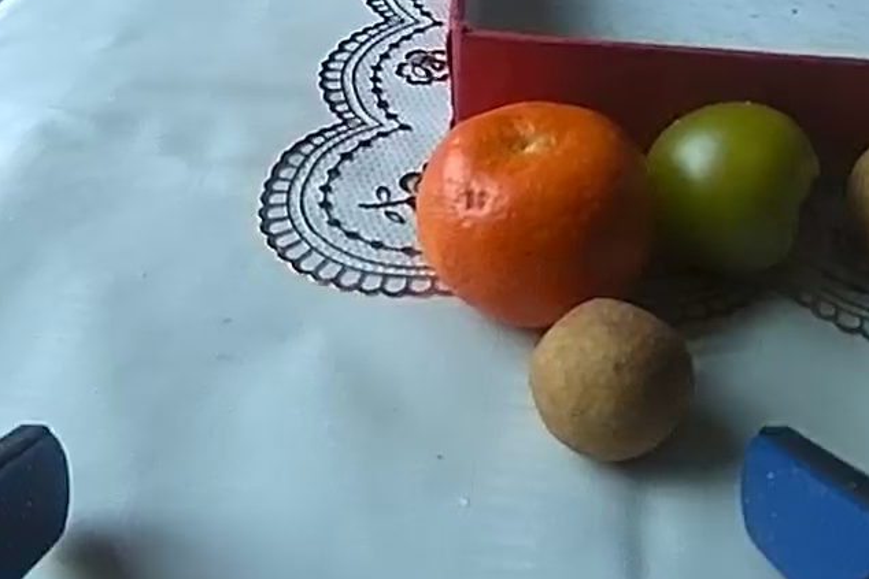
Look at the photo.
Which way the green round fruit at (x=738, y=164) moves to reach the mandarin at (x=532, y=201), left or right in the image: left.
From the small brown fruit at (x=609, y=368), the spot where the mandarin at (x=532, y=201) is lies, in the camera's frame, 1.0 centimetres to the left, 2.6 centimetres up and 2.2 centimetres forward.
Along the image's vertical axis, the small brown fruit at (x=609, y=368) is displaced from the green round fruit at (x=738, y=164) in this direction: down.
